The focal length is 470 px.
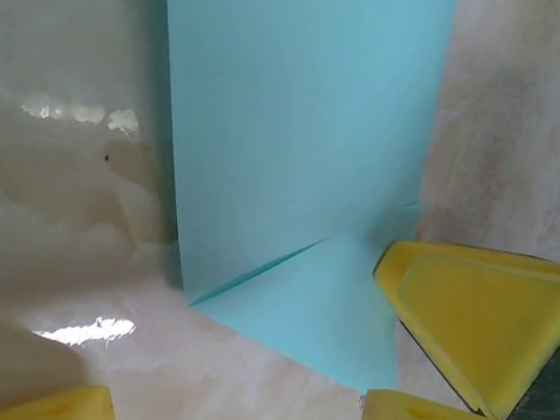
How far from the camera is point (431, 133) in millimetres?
161

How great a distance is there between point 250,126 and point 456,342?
0.212ft

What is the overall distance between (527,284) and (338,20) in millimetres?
71

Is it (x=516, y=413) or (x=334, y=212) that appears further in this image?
(x=334, y=212)

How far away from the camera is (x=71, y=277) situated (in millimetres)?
82

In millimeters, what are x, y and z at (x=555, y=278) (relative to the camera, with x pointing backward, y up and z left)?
(-99, -14, -55)

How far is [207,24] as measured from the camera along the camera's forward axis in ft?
0.291

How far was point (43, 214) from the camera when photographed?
0.076 meters

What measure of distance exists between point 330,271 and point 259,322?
0.095 ft

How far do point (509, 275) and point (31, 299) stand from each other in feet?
0.310

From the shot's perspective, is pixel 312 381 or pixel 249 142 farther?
pixel 312 381

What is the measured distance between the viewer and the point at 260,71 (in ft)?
0.331

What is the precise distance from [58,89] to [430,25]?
109mm

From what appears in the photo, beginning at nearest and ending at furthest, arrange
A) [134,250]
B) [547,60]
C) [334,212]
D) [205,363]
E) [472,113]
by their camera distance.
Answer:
[134,250], [205,363], [334,212], [472,113], [547,60]

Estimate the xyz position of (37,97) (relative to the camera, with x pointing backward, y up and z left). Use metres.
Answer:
(-0.070, 0.017, 0.037)

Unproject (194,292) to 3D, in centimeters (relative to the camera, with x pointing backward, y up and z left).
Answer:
(-10.5, -1.9, 1.9)

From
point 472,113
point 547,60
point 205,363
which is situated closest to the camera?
point 205,363

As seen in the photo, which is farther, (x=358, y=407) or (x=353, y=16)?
(x=358, y=407)

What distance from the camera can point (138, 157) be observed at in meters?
0.086

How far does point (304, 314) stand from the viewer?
0.138 meters

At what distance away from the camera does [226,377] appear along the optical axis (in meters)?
0.121

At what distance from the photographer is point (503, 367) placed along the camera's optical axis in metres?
0.097
